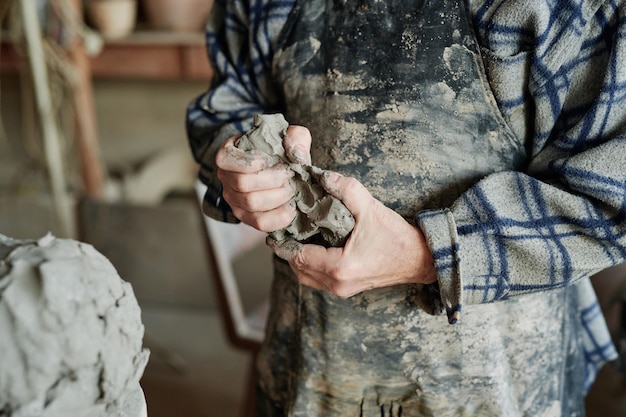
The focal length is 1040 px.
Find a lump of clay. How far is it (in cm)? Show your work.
Position in the image: (307, 189)
Edges: (255, 116), (337, 245)
Size in the image = sqrt((337 - 255)^2 + (245 - 116)^2) = 153 px
Physical size ≈ 14.3 cm
Depth = focal length * physical size / size in the image = 1040 * 14.3 / 153 = 97.2 cm
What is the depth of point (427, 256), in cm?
97.6
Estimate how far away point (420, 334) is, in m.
1.05
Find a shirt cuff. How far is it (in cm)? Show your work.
Position in the image: (444, 257)
Edges: (435, 210), (457, 320)
Size in the image = sqrt((457 - 435)^2 + (320 - 210)^2) = 112 px
Physical size ≈ 10.4 cm
Depth = focal length * physical size / size in the image = 1040 * 10.4 / 112 = 96.6 cm
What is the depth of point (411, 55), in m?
1.01
